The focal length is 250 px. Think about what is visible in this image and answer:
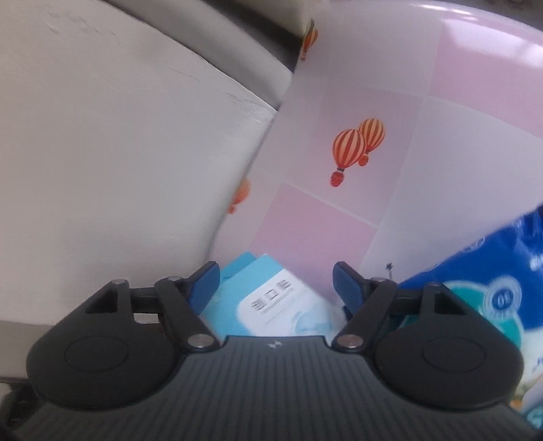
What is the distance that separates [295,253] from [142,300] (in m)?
0.126

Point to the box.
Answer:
(272, 302)

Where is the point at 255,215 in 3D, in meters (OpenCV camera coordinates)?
(-0.019, 0.003, 0.216)

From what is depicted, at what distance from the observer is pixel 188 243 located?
0.215 metres

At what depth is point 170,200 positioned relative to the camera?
0.185 m

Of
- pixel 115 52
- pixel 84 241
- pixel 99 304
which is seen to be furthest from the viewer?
pixel 84 241

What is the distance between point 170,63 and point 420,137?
0.570ft

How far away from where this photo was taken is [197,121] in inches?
6.83

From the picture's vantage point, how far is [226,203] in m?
0.227

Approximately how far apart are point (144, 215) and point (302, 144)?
0.136 metres

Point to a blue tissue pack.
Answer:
(492, 288)

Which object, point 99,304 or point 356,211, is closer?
point 99,304

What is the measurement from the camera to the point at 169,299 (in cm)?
7.6

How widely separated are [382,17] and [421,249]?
0.645 ft

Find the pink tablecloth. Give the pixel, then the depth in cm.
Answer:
(352, 210), 16.4 cm

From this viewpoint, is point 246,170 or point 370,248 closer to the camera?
point 370,248

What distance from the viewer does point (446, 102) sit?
0.129 m

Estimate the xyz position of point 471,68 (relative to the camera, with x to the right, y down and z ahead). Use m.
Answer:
(0.135, -0.101, 0.115)

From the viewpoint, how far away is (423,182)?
0.449 ft

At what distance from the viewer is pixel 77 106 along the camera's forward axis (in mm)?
105
